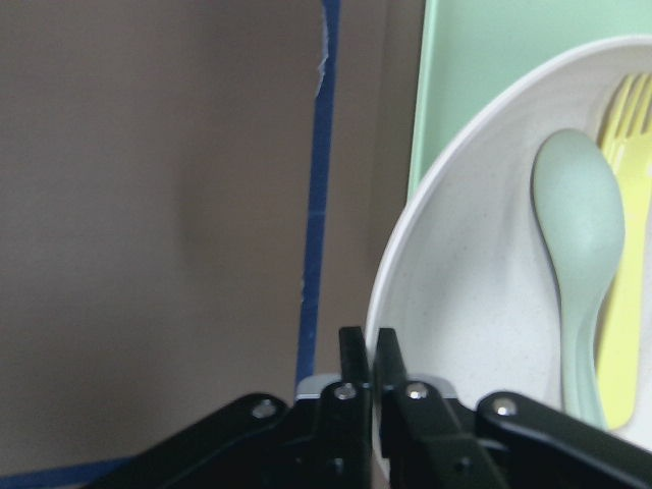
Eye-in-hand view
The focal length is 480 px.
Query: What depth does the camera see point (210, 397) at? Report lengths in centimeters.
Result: Maybe 23.8 cm.
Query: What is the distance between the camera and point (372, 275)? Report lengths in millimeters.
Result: Roughly 260 mm.
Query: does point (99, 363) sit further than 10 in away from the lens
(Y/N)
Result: N
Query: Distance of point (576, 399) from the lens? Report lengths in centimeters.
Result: 20.7 cm.
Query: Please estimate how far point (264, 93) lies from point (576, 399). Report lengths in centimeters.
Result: Close to 19.5 cm.
